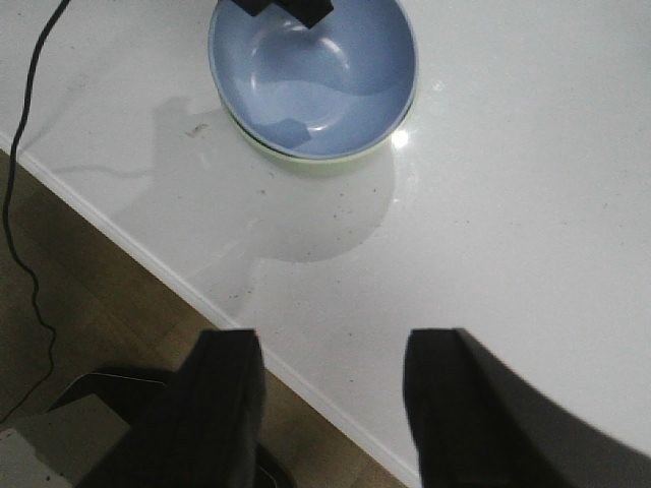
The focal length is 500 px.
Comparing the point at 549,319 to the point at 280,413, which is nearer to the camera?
the point at 549,319

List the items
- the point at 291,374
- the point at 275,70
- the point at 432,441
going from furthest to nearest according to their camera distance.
the point at 275,70, the point at 291,374, the point at 432,441

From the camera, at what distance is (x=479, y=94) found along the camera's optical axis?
402 mm

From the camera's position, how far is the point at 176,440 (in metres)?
0.07

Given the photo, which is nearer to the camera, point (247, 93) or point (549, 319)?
point (549, 319)

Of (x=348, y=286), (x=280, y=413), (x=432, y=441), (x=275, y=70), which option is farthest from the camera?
(x=280, y=413)

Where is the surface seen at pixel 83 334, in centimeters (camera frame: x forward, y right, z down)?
(107.2, -50.6, 21.8)

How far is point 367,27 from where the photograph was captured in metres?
0.36

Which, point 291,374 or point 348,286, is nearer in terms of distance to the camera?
point 291,374

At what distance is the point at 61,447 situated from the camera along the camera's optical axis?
0.69 meters

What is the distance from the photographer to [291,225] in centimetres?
36.0

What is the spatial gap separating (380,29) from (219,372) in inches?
12.58

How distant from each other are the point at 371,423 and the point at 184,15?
0.36 m

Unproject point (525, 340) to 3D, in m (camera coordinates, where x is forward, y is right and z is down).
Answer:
(0.331, 0.133, 0.071)

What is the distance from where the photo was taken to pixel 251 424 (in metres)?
0.10

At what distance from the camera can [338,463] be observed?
0.99 meters

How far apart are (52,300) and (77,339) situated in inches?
4.28

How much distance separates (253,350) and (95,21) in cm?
42.2

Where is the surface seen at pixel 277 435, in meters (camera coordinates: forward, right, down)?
(1.002, -0.089, 0.405)

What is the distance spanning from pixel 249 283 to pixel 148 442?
0.27 m

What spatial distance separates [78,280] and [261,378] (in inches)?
44.87

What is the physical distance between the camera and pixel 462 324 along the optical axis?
335mm

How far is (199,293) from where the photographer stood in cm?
34.1
